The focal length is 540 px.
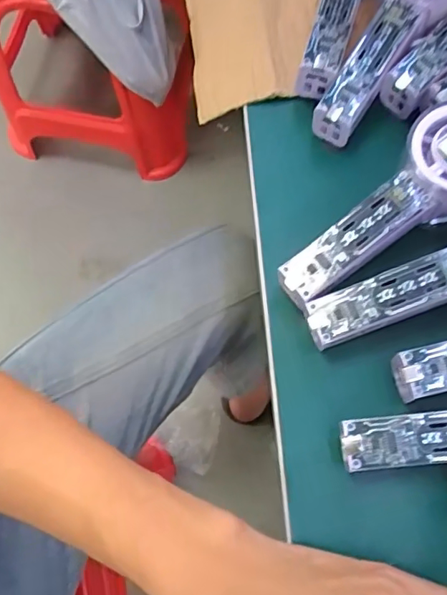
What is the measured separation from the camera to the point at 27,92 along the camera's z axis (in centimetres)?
145.4

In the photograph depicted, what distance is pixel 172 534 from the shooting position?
0.846ft

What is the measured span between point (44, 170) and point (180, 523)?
43.97 inches

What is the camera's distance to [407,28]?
1.116ft

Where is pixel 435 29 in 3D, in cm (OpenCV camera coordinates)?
(13.7, -17.3, 34.6)

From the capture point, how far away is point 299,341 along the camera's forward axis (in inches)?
12.81

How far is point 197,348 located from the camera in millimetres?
535

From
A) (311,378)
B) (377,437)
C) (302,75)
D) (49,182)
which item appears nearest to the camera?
(377,437)

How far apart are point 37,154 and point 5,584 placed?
39.93 inches

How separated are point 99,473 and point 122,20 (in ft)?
2.576

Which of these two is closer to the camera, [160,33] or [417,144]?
[417,144]

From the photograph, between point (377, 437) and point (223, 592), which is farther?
point (377, 437)

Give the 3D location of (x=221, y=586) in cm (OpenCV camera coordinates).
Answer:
(-0.1, 13.0, 24.7)

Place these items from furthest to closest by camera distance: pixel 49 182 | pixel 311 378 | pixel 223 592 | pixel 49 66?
1. pixel 49 66
2. pixel 49 182
3. pixel 311 378
4. pixel 223 592

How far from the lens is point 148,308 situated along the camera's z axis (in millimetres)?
534

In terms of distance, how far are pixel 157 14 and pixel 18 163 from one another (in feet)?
1.837

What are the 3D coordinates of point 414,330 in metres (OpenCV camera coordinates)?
(0.111, 0.019, 0.316)

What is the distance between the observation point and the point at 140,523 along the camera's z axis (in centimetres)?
26.2

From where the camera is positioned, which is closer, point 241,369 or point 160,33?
point 241,369

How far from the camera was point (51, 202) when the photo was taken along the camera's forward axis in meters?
1.198

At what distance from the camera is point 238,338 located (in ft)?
1.925

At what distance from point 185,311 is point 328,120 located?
250mm

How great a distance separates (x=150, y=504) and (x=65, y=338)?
10.93 inches
